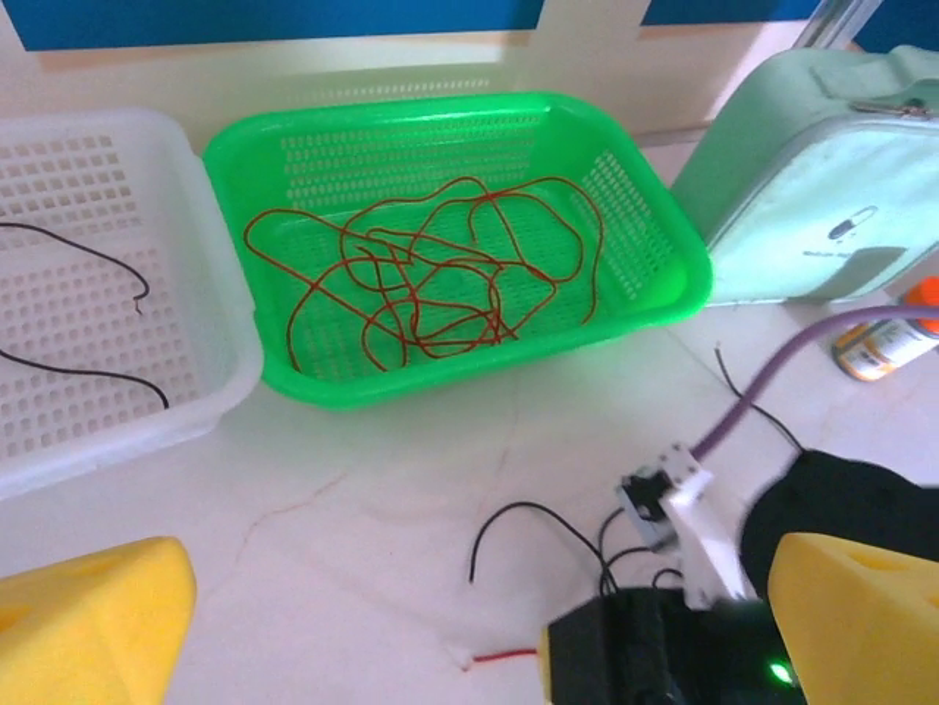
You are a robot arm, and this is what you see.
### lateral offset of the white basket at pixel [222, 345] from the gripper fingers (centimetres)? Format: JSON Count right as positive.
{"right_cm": -16.5}

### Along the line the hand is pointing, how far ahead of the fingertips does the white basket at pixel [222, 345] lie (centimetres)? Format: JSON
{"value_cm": 26.9}

